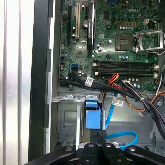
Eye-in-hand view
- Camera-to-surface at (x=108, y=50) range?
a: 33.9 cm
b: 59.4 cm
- a: 33.9 cm
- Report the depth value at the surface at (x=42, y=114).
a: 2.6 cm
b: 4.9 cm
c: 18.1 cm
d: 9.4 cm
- c: 18.1 cm
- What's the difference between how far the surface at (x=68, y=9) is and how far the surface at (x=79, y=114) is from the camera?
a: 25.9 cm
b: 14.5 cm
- b: 14.5 cm
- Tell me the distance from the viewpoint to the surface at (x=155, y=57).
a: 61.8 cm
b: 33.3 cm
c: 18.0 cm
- b: 33.3 cm
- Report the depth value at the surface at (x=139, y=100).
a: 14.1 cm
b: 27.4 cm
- b: 27.4 cm
